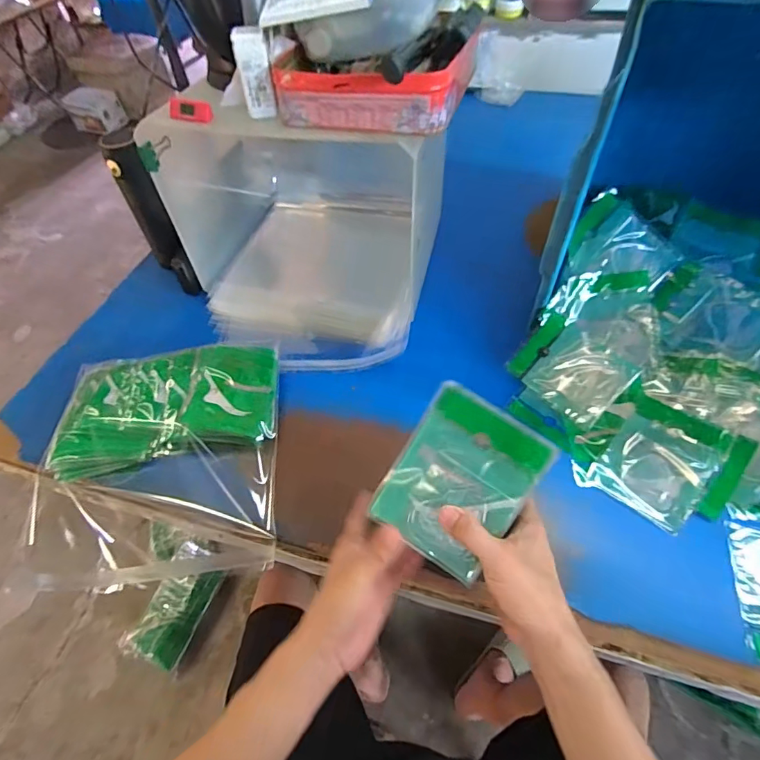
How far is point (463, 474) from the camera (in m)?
0.381
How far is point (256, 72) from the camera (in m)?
0.506
